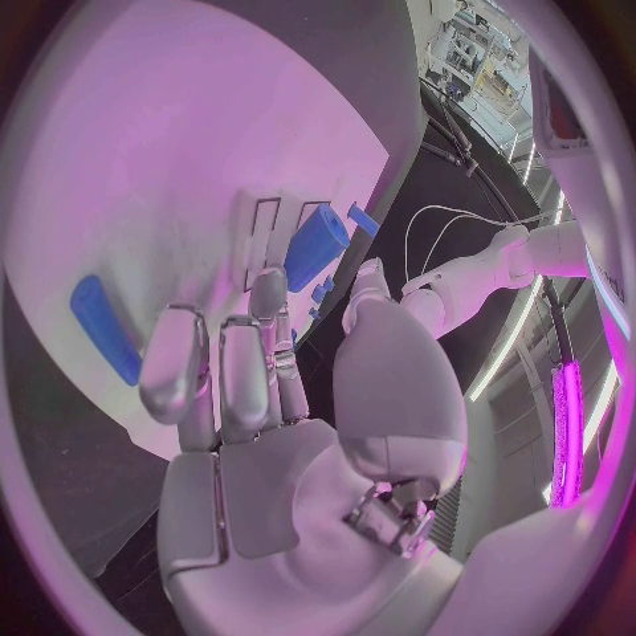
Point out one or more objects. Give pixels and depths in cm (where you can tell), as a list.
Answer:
- blue peg (104, 326)
- blue cylinder (314, 247): 12.3 cm

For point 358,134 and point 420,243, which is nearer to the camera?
point 358,134

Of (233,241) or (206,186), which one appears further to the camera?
(233,241)

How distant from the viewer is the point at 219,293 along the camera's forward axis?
4.50 inches

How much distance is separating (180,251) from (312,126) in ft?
0.335

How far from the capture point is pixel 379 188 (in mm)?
316

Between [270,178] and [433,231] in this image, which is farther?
[433,231]

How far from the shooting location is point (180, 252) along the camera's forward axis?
7.2 cm

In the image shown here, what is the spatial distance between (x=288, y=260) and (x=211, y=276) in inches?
2.29

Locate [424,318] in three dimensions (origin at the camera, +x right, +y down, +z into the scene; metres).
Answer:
(0.198, 0.003, 0.277)

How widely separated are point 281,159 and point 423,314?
0.970ft

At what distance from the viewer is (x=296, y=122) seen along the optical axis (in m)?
0.083

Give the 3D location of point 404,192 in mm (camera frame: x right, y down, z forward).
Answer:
(363, -388, 579)

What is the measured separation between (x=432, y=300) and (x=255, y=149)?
0.337 meters

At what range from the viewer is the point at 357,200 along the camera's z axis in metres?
0.239

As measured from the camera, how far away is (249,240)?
0.326 feet

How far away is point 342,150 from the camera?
136 mm

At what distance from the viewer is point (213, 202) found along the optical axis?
0.243 feet
